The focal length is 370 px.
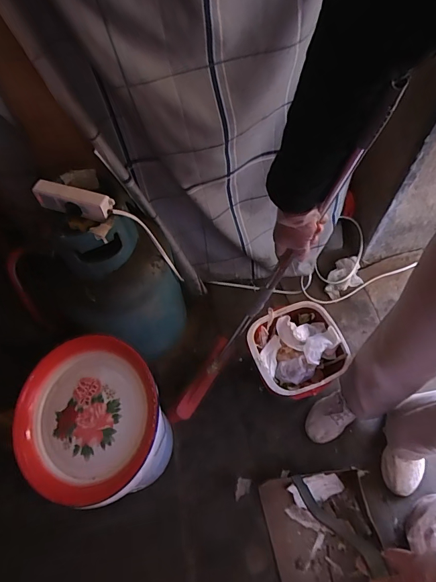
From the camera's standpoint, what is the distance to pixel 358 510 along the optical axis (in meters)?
0.986

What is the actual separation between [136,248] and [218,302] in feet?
1.793

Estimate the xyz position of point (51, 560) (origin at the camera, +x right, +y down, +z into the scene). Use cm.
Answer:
(-41.9, 67.9, 94.5)

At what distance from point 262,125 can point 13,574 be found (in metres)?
1.210

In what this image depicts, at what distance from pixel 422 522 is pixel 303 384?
381 millimetres

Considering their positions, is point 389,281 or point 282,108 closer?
point 282,108

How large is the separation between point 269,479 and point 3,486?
721 millimetres

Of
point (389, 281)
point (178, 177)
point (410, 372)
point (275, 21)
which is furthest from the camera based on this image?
point (389, 281)

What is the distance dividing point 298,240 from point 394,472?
79.2 centimetres

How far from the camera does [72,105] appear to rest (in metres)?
0.688

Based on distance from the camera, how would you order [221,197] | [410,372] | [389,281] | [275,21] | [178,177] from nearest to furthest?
1. [275,21]
2. [410,372]
3. [178,177]
4. [221,197]
5. [389,281]

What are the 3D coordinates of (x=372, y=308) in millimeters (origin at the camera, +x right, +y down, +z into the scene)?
(521, 60, 1261)

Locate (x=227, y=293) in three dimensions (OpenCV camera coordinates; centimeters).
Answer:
(3.3, 0.8, 135.0)

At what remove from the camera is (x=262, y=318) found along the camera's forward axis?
1029 mm

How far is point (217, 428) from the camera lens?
113.6cm

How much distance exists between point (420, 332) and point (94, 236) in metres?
0.609

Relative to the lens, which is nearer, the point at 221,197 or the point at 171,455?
the point at 221,197

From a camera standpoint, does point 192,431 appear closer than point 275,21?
No

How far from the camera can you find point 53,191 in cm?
71.6

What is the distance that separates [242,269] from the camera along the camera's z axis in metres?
1.283

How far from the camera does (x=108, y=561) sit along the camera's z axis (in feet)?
3.151

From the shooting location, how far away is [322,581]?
3.031ft

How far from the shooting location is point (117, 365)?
0.845 meters
